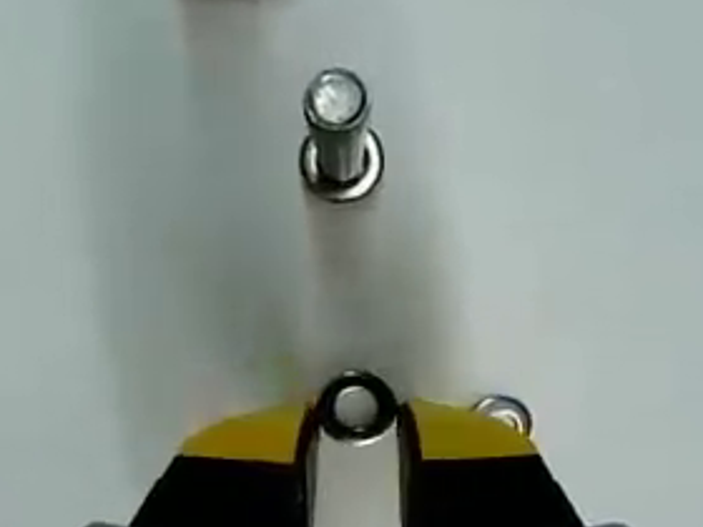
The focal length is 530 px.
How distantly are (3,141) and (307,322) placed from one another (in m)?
0.10

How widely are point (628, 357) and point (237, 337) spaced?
108 mm

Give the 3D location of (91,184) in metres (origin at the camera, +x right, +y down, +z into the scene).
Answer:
(-0.071, -0.020, 0.131)

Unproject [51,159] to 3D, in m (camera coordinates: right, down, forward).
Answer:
(-0.085, -0.027, 0.131)

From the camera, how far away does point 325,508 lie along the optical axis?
13.4 centimetres

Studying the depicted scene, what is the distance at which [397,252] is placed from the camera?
133 mm

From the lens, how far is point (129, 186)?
131 mm

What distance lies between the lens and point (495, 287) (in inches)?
5.27

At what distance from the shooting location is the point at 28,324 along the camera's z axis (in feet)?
0.43

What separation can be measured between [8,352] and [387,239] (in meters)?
0.12

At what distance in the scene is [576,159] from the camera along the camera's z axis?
0.13m

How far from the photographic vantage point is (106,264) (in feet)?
0.43

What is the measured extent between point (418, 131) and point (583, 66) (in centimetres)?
5.4

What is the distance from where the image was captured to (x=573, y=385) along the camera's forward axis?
0.443ft
